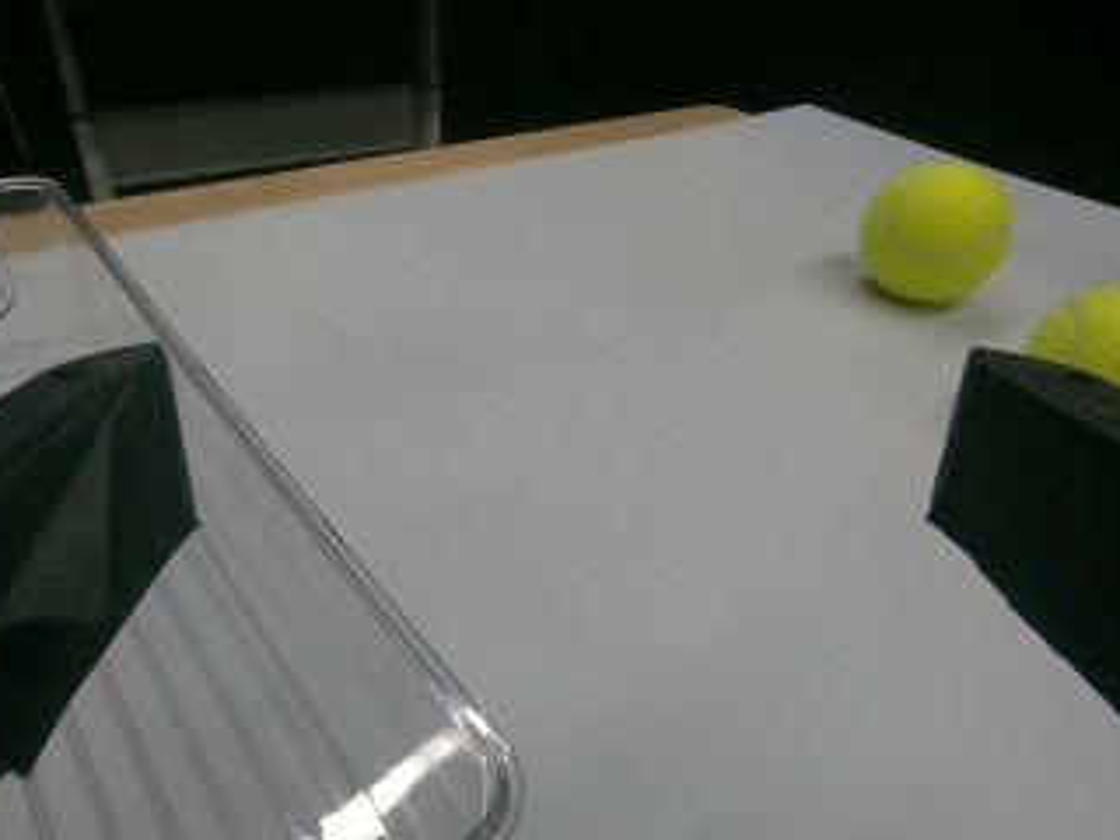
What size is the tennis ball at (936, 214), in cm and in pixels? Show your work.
Real size ≈ 6.5 cm
Edge pixels: (936, 162), (936, 302)
Apparent size = 302 − 162 = 140 px
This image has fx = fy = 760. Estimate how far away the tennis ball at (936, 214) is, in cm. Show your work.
Distance = focal length × real size / apparent size = 760 × 6.5 / 140 = 35.3 cm
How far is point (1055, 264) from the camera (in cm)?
43.9
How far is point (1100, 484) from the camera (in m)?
0.068
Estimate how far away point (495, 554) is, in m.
0.227
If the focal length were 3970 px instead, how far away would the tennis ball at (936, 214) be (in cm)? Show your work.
Distance = focal length × real size / apparent size = 3970 × 6.5 / 140 = 184.3 cm
